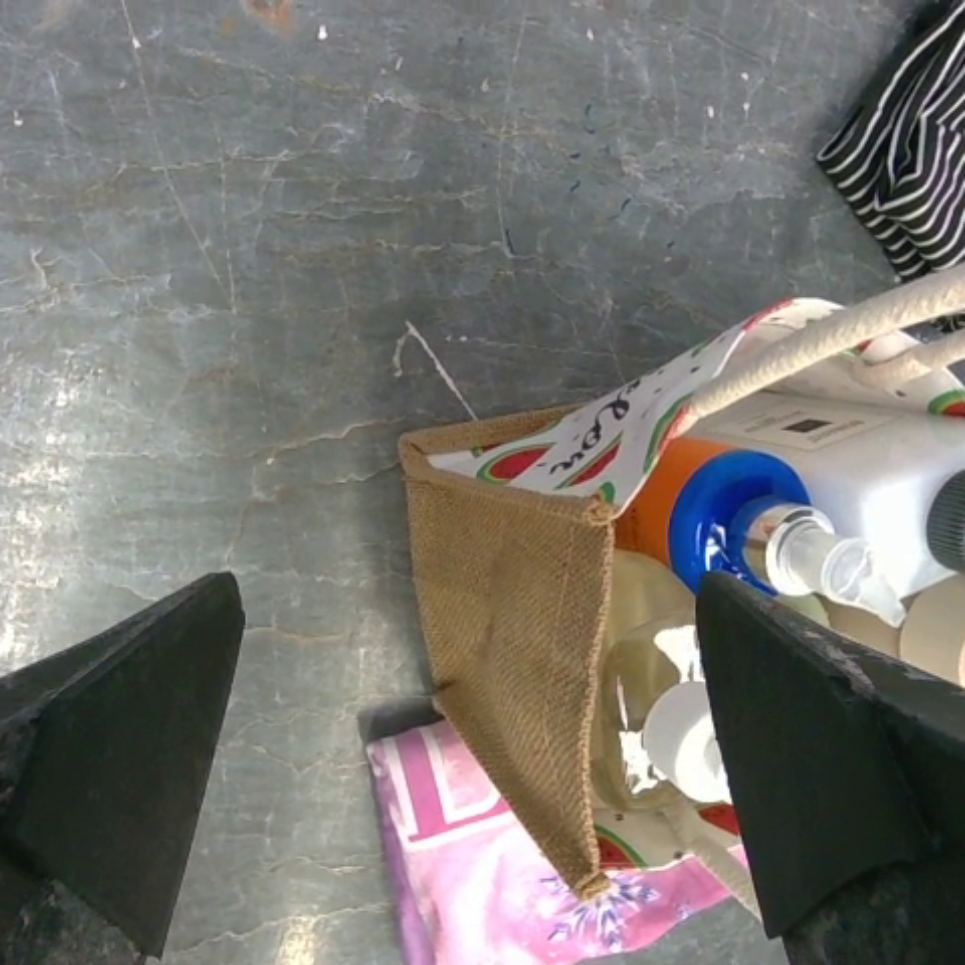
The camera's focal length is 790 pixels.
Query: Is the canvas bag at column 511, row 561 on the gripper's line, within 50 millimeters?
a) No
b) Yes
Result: a
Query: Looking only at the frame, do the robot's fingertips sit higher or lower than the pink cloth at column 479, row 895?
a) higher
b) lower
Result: a
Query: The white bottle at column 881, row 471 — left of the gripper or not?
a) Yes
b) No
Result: b
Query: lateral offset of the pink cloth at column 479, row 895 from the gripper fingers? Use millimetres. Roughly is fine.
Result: right: 4 millimeters
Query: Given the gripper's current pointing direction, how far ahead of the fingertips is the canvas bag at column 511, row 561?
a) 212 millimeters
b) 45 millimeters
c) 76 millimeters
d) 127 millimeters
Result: c
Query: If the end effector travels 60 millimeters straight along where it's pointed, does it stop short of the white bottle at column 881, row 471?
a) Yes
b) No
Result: a
